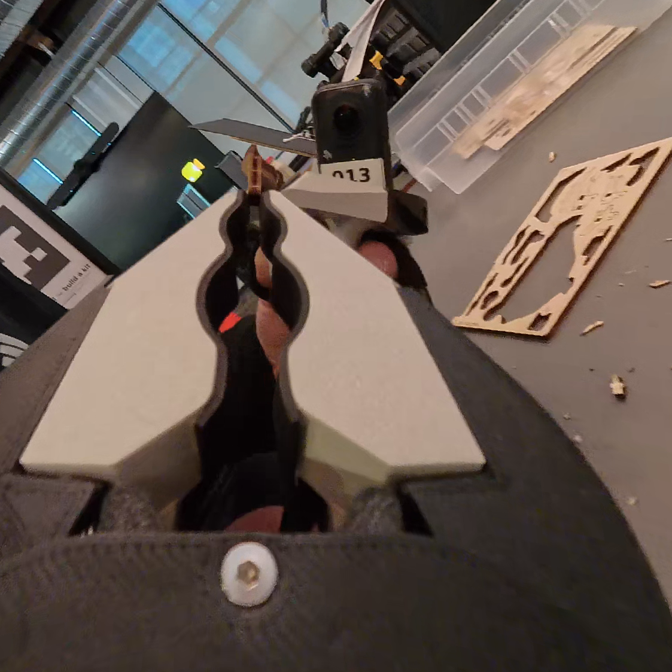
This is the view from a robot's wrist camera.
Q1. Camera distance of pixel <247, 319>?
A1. 0.395 m, roughly.

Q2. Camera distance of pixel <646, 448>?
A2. 0.227 m, roughly.

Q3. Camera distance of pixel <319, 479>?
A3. 0.081 m, roughly.

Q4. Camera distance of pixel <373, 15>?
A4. 0.661 m, roughly.

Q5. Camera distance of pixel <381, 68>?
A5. 1.284 m, roughly.

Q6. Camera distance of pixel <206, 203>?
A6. 1.845 m, roughly.

